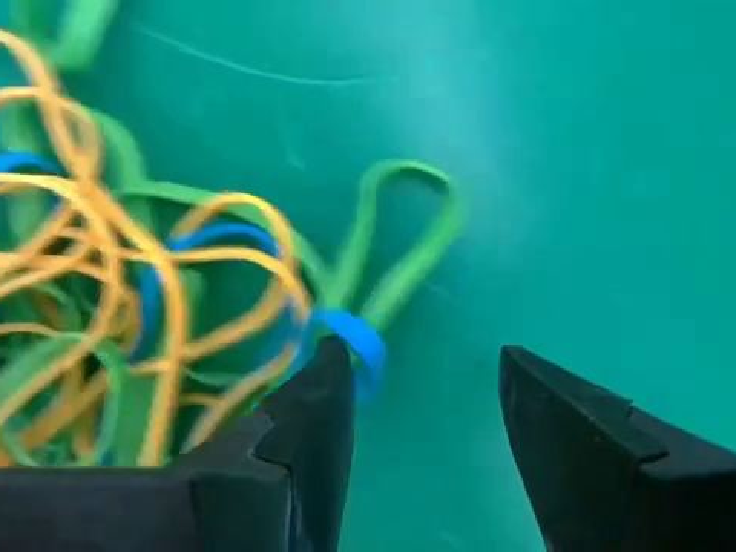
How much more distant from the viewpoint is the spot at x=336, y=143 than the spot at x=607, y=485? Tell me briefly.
Around 2.5 inches, I think.
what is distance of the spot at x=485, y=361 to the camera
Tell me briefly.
Somewhere near 5.2 inches.
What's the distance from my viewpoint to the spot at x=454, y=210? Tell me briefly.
Estimated at 5.0 inches.
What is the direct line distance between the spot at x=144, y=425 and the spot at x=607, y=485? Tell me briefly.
Around 3.9 inches, point to point.
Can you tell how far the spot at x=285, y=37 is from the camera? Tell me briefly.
4.9 inches from the camera.
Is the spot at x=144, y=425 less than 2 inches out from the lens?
no
